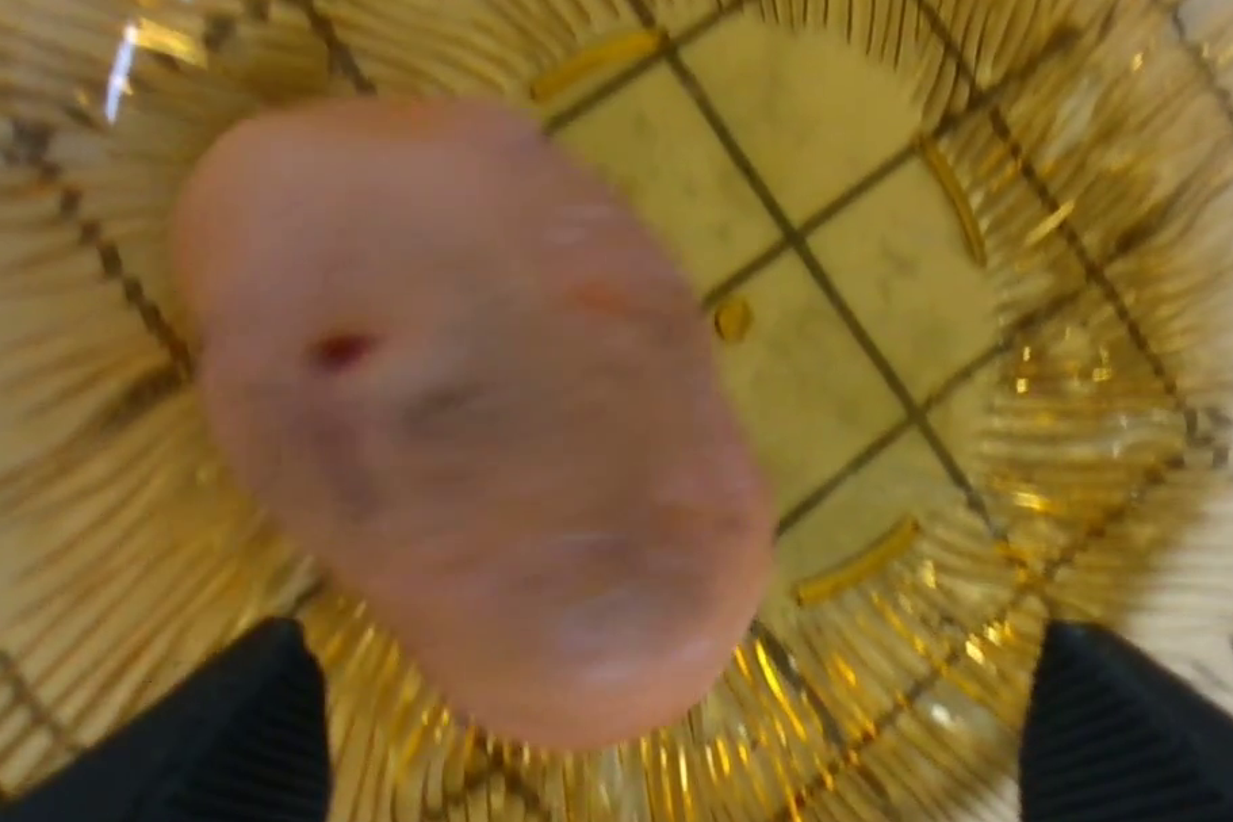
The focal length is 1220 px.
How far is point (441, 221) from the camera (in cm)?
14.3
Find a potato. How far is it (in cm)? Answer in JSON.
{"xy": [478, 428], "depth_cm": 13.8}
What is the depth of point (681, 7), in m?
0.214
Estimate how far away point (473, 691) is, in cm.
14.3
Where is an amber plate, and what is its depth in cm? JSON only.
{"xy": [1019, 144], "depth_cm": 23.5}
